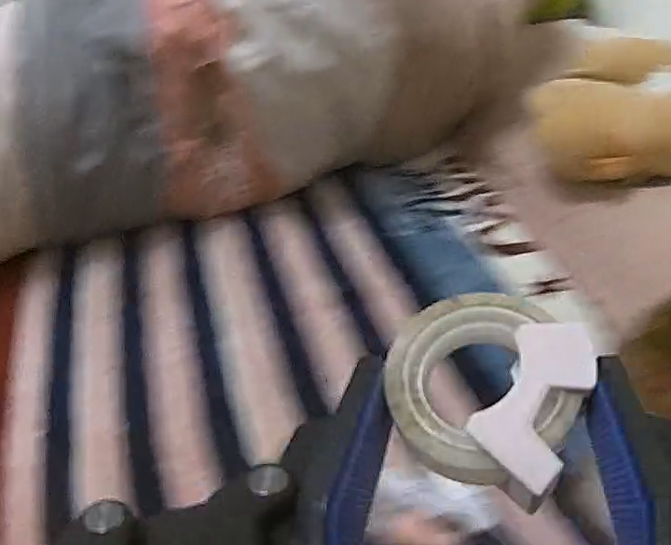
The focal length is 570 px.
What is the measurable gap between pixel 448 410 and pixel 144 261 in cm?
34.0

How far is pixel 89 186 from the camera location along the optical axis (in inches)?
20.64

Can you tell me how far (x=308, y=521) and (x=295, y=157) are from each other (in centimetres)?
54.2

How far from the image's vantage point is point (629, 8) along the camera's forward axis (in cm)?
84.6

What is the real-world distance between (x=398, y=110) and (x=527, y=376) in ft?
1.795

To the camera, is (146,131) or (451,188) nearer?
(146,131)

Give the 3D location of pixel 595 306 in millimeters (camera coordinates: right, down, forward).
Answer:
(231, 34, 478)

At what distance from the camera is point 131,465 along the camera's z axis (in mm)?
380

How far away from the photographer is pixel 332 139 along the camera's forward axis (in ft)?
1.970

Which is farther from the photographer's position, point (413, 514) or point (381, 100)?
point (381, 100)

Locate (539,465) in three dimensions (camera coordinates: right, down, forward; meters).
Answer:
(0.037, 0.038, 0.101)

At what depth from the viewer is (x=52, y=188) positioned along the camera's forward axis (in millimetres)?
505

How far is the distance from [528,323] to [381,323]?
1.240 ft

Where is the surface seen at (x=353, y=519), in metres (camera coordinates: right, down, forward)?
(0.001, 0.042, 0.093)

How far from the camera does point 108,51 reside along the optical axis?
0.498m

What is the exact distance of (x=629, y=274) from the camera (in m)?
0.450

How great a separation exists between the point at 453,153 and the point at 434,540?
52.8 cm

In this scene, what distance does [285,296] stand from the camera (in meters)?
0.530

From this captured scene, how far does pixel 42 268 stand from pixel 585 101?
597mm

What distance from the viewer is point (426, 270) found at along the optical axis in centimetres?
55.4

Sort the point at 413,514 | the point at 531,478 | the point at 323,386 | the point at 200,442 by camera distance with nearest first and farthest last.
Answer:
the point at 531,478 < the point at 413,514 < the point at 200,442 < the point at 323,386

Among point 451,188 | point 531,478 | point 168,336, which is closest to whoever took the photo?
point 531,478

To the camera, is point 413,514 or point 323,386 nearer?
point 413,514
